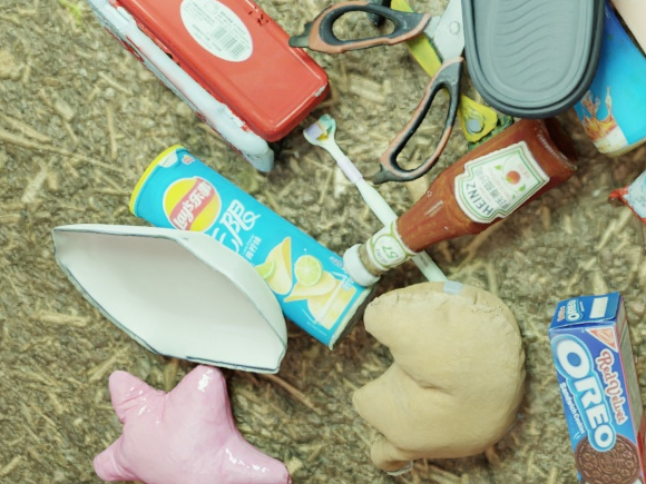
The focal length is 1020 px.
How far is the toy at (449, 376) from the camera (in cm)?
85.6
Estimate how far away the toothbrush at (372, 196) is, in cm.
84.6
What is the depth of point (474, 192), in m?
0.766
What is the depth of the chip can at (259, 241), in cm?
86.5
